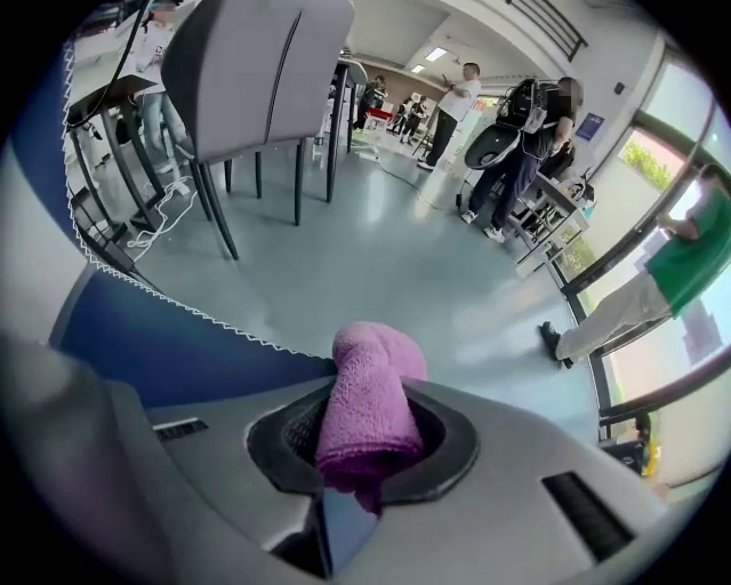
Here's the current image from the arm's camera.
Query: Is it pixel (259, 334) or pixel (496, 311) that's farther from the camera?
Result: Pixel (496, 311).
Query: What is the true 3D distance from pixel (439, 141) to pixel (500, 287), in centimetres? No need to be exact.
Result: Around 203 cm.
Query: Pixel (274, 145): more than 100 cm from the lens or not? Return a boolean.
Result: False
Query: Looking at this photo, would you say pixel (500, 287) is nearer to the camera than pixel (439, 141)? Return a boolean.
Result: True
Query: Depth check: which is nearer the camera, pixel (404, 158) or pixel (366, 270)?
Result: Pixel (366, 270).
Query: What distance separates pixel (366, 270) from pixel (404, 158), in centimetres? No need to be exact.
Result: Around 224 cm.
